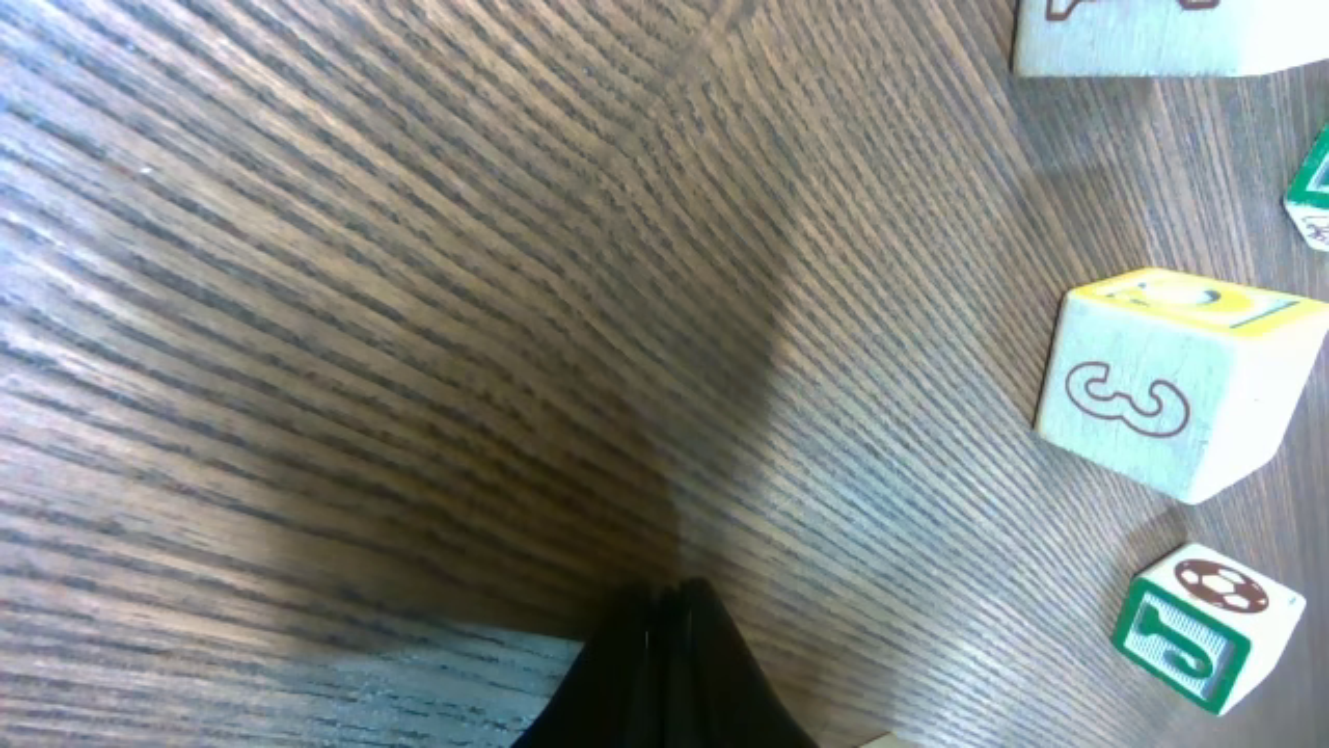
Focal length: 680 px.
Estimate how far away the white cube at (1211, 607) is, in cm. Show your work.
Actual span ≈ 4.1 cm
Endpoints: (1171, 686), (1235, 562)
Span in pixels = √((1235 - 1171)² + (686 - 562)²) = 140 px
Depth = focal length · actual span / span in pixels = 680 · 4.1 / 140 = 19.9 cm
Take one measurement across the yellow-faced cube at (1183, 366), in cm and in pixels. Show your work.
Actual span ≈ 3.9 cm
Endpoints: (1155, 486), (1204, 280)
Span in pixels = √((1204 - 1155)² + (486 - 280)²) = 212 px
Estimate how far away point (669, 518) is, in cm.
9.4
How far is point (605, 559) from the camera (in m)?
0.09
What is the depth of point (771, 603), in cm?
11.3
